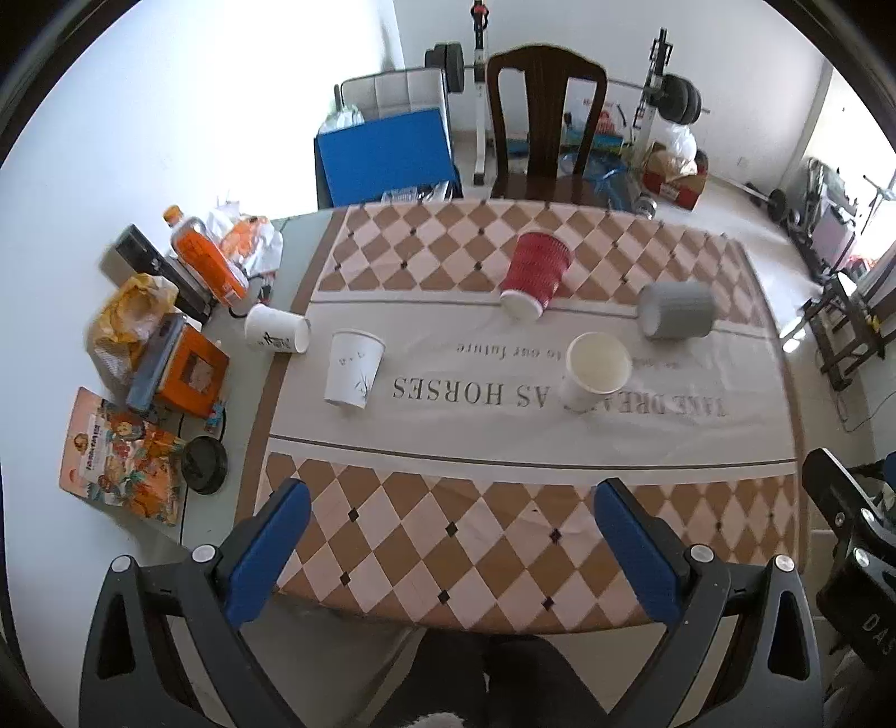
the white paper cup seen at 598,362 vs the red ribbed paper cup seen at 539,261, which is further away red ribbed paper cup
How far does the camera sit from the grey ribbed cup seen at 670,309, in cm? 39.0
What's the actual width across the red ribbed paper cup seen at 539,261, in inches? 2.9
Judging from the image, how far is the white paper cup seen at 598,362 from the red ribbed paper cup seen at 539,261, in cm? 16.5
